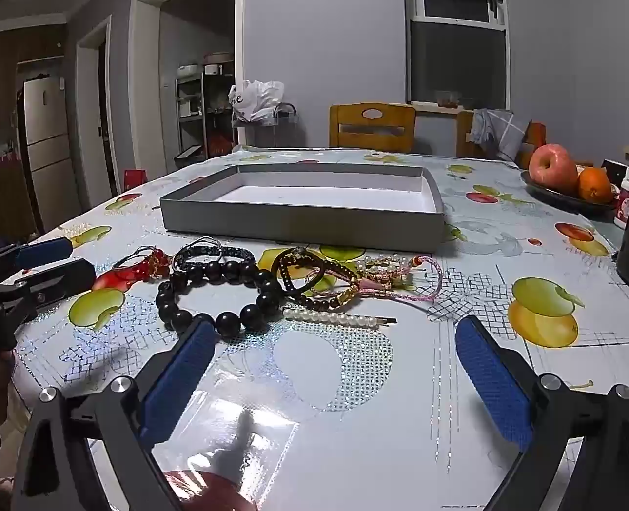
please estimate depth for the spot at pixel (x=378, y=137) 128.8 cm
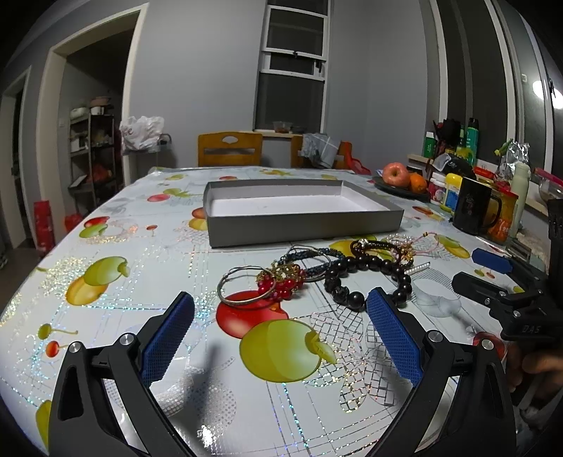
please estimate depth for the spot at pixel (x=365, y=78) 134.2 cm
